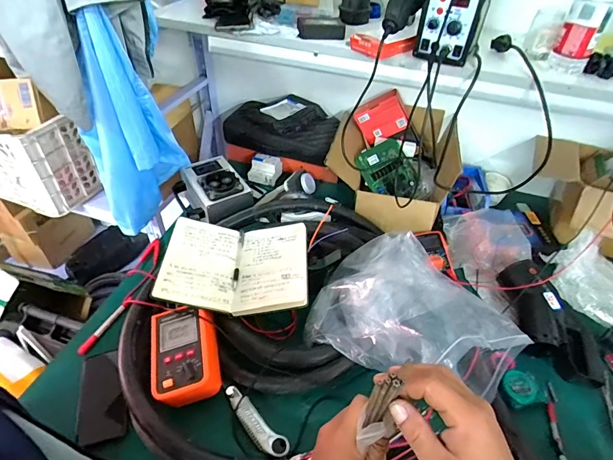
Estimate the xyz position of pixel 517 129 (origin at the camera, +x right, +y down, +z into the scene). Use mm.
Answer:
(480, -229, 869)

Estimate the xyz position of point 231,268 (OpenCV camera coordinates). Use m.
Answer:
(-0.150, 0.078, 0.777)

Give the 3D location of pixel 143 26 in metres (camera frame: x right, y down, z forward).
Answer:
(-0.303, -0.379, 0.717)

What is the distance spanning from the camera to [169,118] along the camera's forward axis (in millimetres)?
1258

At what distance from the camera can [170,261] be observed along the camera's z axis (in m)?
0.74

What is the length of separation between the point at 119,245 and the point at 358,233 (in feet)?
4.03

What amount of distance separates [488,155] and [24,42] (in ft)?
3.54

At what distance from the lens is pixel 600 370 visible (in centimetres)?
73.7

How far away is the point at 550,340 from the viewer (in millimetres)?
731

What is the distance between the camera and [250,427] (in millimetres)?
628

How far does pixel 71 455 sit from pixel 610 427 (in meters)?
0.85

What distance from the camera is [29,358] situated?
1062 mm

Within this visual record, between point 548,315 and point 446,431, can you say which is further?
point 548,315

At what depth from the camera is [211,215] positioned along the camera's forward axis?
90.6 centimetres

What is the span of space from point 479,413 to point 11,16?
33.09 inches

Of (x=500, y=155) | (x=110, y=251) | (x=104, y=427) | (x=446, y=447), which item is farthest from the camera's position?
(x=110, y=251)

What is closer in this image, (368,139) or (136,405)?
(136,405)

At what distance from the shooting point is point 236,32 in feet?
2.64

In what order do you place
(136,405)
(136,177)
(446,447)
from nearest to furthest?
1. (446,447)
2. (136,405)
3. (136,177)

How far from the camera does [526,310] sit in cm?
79.9

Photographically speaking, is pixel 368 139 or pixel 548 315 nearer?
pixel 548 315

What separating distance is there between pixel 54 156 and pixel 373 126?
0.89 metres

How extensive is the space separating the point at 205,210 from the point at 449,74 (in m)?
0.60
